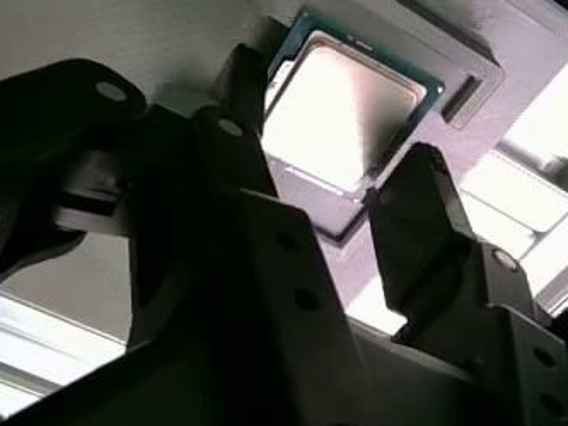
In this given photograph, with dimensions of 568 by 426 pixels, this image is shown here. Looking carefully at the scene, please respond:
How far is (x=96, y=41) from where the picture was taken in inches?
6.14

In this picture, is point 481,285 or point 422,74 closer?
point 481,285

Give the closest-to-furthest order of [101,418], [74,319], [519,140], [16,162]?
[101,418], [16,162], [519,140], [74,319]

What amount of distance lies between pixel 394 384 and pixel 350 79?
8.2 centimetres

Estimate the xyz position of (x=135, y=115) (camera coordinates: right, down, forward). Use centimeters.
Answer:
(-2.4, -1.6, 11.0)

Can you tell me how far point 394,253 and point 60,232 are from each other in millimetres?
69

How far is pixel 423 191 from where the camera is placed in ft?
0.464

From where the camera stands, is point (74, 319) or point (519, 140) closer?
point (519, 140)

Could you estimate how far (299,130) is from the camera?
0.509ft

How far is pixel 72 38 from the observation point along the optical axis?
0.155 metres

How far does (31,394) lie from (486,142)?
0.578 feet

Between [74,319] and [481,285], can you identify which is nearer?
[481,285]

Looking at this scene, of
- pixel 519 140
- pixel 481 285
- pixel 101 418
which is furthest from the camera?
pixel 519 140

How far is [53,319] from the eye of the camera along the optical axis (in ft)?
0.715

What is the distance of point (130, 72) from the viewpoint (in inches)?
6.31

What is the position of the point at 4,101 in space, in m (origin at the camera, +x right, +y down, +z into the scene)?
(-0.041, -0.016, 0.096)

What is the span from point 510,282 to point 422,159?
41 mm

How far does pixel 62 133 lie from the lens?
96 millimetres

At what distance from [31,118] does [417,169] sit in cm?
8.3

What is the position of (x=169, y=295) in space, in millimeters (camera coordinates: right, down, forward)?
(-16, 11, 95)

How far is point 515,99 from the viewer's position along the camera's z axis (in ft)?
0.541

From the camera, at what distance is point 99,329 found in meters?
0.214

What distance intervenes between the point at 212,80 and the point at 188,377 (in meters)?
0.101
